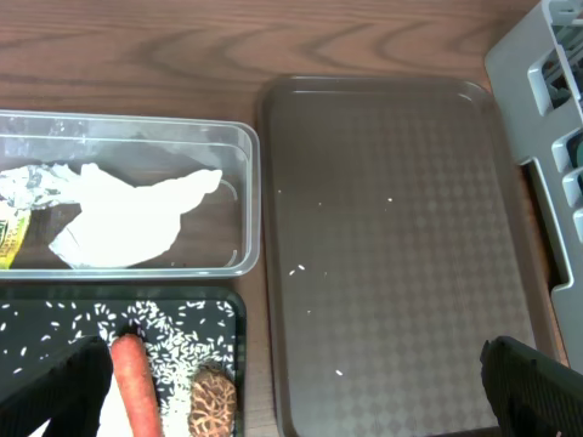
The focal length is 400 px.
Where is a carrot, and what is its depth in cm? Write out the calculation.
Position in the image: (128, 351)
Edge pixels: (121, 390), (152, 383)
Apparent size = √((152 - 121)² + (390 - 383)²) = 32 px
Real size ≈ 2.6 cm
Depth = focal length · real size / apparent size = 400 · 2.6 / 32 = 32.5 cm
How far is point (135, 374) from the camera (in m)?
0.34
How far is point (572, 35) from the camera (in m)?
0.50
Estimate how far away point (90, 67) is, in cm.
43.9
